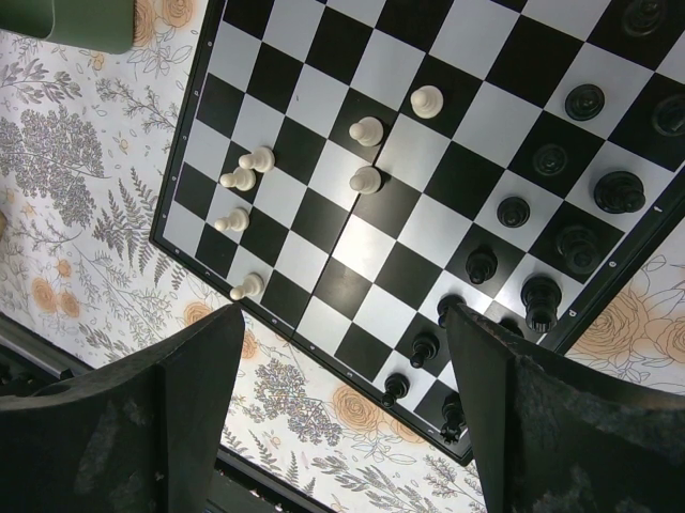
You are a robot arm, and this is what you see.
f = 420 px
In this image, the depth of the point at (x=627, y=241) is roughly 19.8 cm.
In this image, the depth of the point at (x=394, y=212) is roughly 24.1 cm.
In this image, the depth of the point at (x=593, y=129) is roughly 19.2 cm.
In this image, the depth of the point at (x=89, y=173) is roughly 36.2 cm.
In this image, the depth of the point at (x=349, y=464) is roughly 32.7 cm.
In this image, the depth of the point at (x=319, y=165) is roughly 25.3 cm.
